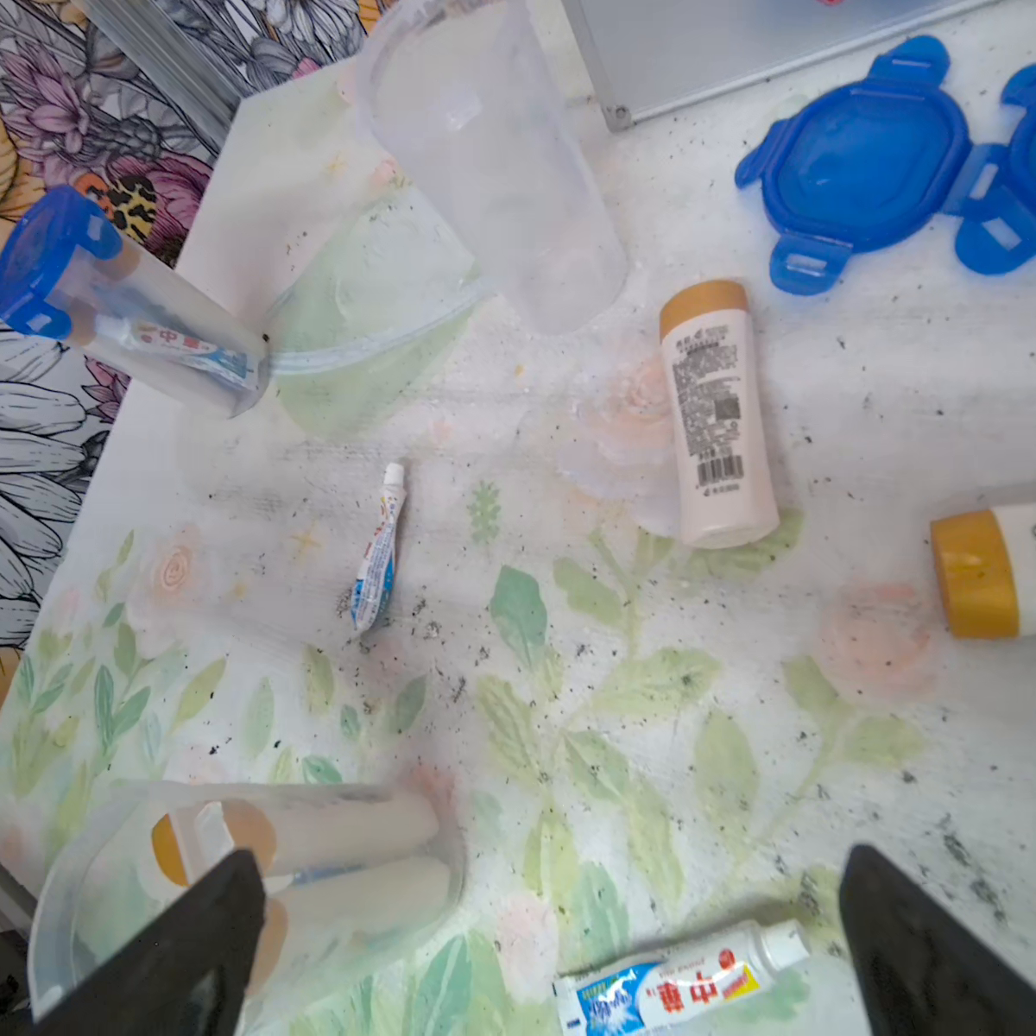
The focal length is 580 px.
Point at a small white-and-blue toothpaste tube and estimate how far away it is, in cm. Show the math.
Position in the image: (375, 577)
Endpoints: (361, 632), (403, 466)
Size in pixels = sqrt((403 - 361)**2 + (632 - 466)**2) = 171 px
True size ~ 9.5 cm
Depth = focal length * true size / size in pixels = 580 * 9.5 / 171 = 32.2 cm
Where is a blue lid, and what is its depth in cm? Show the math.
Position in the image: (65, 224)
Endpoints: (12, 328), (91, 200)
Size in pixels = sqrt((91 - 12)**2 + (328 - 200)**2) = 150 px
True size ~ 8.3 cm
Depth = focal length * true size / size in pixels = 580 * 8.3 / 150 = 32.1 cm
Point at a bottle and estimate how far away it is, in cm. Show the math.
Position in the image: (727, 498)
Endpoints: (704, 282), (731, 547)
Size in pixels = sqrt((731 - 704)**2 + (547 - 282)**2) = 266 px
True size ~ 12.1 cm
Depth = focal length * true size / size in pixels = 580 * 12.1 / 266 = 26.4 cm
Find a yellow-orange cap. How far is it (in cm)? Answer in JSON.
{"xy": [969, 545], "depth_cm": 20.3}
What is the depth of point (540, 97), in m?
0.23
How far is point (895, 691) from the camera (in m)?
0.22
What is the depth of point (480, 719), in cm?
29.4
